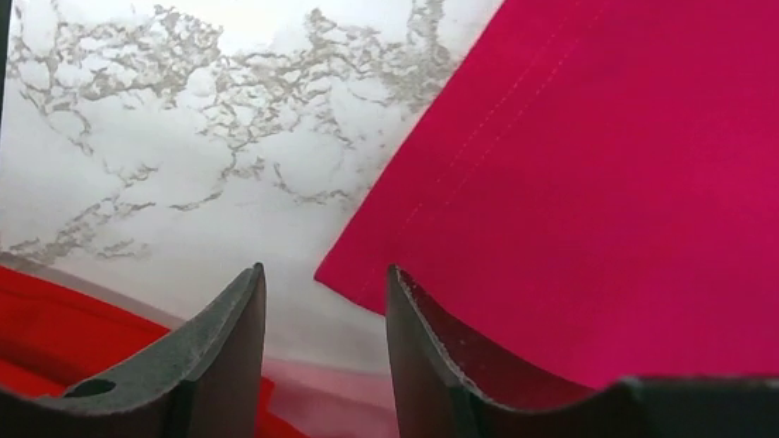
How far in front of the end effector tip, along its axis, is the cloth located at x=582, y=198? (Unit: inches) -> ~1.1 inches.
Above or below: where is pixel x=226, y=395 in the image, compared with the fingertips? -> Below.
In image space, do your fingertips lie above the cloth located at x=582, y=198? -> No.
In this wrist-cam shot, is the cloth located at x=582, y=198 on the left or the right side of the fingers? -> Right.
